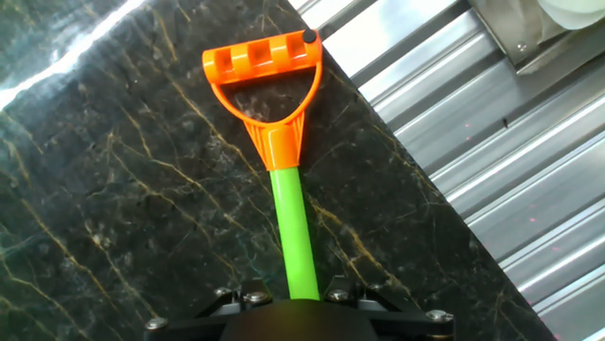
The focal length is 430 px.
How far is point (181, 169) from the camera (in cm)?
30.9
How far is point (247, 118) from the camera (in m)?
0.283
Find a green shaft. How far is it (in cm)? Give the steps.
Location: (285, 176)
Edges: (281, 237), (308, 233)
Size in pixels = sqrt((308 - 281)**2 + (237 - 233)**2) = 27 px
Real size ~ 1.8 cm
Distance from the camera = focal length * real size / size in pixels = 430 * 1.8 / 27 = 28.7 cm
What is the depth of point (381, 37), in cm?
28.8
